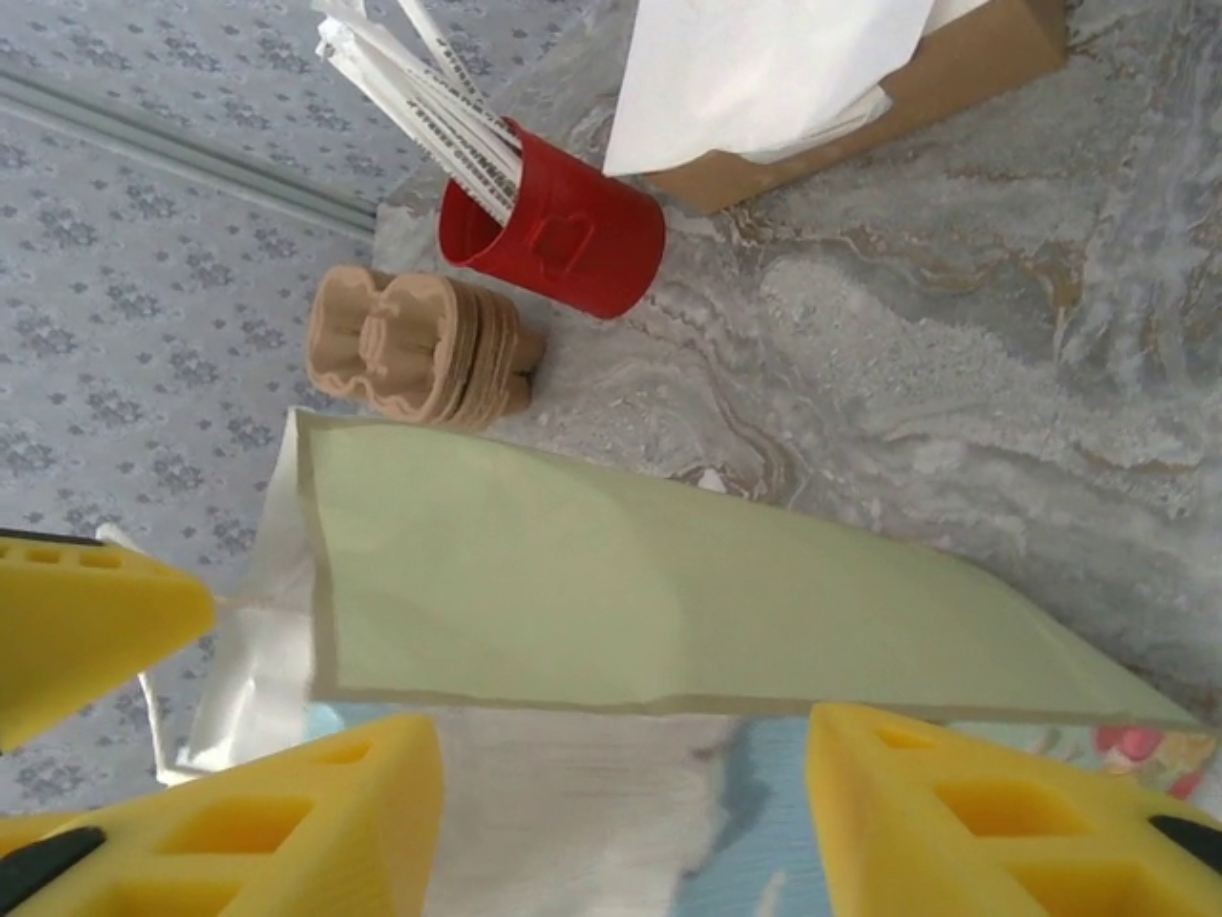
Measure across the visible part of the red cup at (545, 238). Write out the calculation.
Physical size: about 8.3 cm
Opposite edges: (521, 285), (586, 164)
Apparent size = sqrt((586 - 521)^2 + (285 - 164)^2) = 137 px
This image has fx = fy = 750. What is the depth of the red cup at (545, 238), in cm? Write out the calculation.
Distance = focal length * physical size / apparent size = 750 * 8.3 / 137 = 45.4 cm
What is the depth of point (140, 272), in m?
0.779
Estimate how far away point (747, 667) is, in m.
0.147
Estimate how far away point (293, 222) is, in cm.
90.0
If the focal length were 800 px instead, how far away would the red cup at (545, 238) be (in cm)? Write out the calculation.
Distance = focal length * physical size / apparent size = 800 * 8.3 / 137 = 48.5 cm
